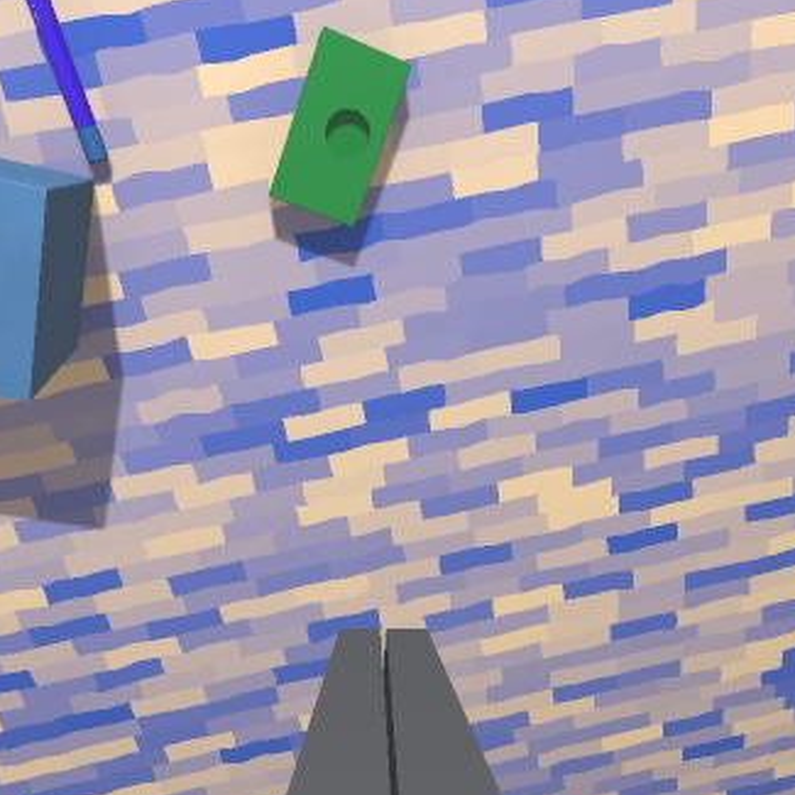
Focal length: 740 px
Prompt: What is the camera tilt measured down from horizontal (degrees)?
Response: 69

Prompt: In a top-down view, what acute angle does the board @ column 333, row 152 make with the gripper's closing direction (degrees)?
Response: 71

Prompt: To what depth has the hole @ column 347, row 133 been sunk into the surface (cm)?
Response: 0.6

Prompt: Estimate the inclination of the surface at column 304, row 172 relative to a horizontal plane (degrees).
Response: 0

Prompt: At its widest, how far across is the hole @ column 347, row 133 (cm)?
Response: 2.0

